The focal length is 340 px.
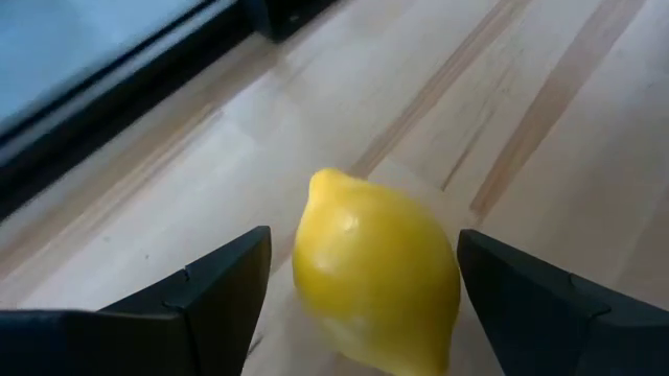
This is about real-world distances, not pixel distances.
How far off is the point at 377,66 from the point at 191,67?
0.089 meters

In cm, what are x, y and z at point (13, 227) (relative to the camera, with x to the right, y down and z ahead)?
(-13.0, 1.4, 13.4)

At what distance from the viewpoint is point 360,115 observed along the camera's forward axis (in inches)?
5.82

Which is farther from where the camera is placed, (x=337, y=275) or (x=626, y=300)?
(x=337, y=275)

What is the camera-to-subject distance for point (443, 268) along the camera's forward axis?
0.284 ft

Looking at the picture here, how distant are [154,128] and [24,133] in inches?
1.80

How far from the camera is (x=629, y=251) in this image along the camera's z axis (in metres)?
0.114

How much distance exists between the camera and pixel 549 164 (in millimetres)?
131

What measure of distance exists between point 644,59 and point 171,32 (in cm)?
21.4

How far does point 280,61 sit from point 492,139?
0.343ft

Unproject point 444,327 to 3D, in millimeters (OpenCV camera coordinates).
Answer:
(27, 34, 84)

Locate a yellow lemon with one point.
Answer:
(377,277)

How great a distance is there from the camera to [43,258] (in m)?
0.127

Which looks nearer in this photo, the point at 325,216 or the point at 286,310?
the point at 325,216

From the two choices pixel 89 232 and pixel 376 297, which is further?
pixel 89 232

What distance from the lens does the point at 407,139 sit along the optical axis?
14.1cm

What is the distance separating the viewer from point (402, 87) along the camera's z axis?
0.153m

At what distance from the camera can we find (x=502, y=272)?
0.271 feet
